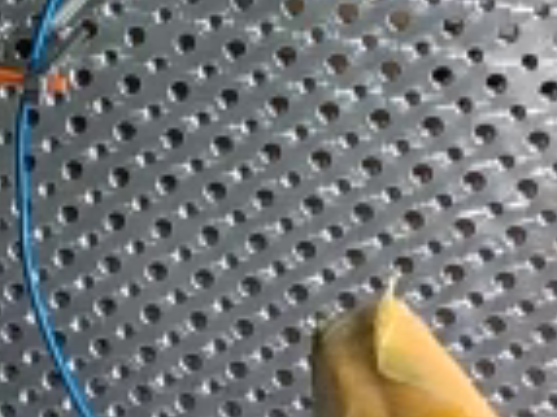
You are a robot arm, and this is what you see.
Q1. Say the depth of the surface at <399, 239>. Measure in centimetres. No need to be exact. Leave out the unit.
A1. 49

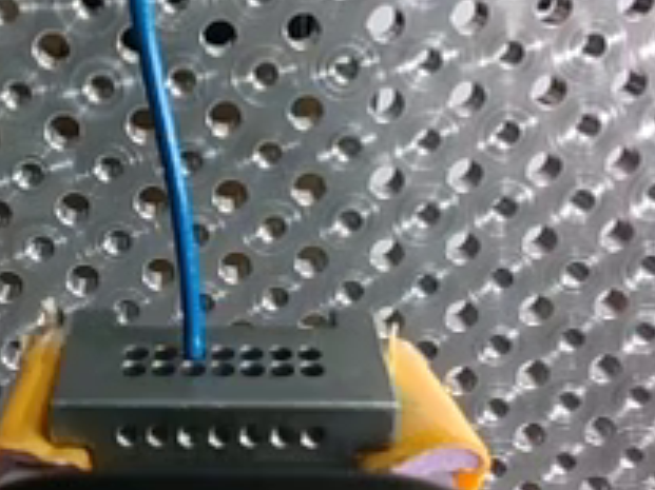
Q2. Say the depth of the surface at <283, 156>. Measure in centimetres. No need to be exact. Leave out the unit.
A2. 24

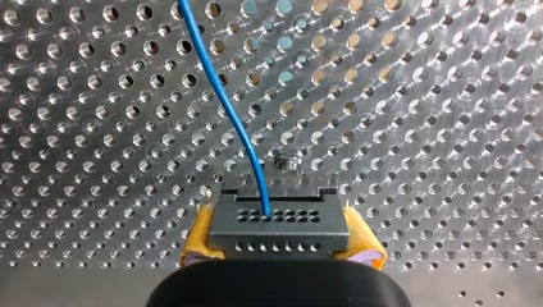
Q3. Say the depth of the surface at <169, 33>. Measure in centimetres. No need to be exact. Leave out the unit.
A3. 23

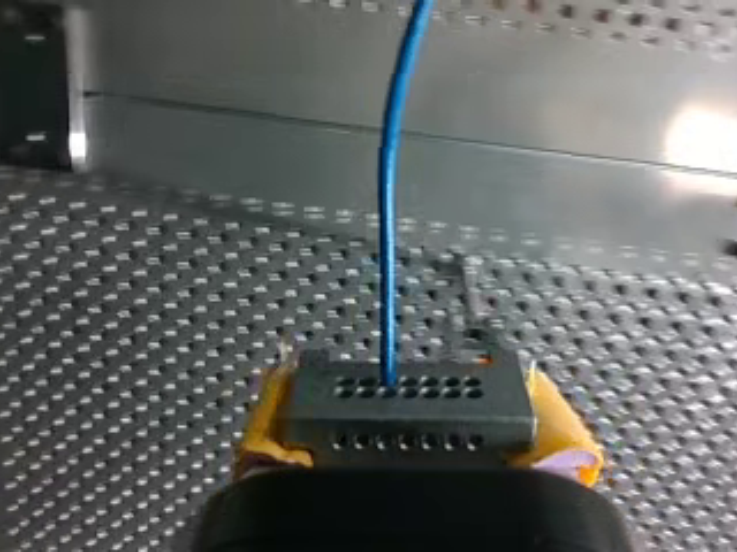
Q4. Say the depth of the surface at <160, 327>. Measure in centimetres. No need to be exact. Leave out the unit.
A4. 48

